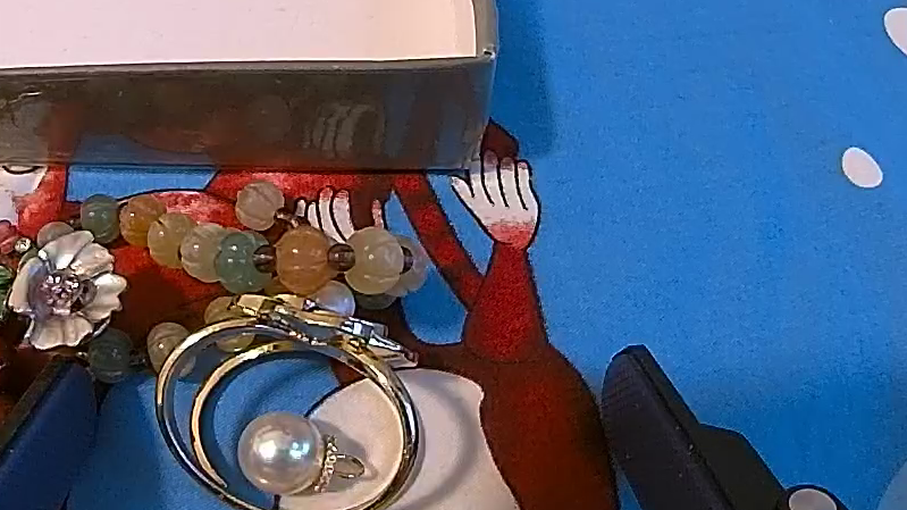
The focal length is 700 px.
To reach the blue cartoon cloth near 834,140, the large pearl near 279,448 would have to move horizontally in the image, toward the right.
In this shot, the vertical image direction of the large pearl with respect to the blue cartoon cloth near 834,140 is down.
Along the camera's depth axis, the large pearl relative to the blue cartoon cloth near 834,140 is closer.
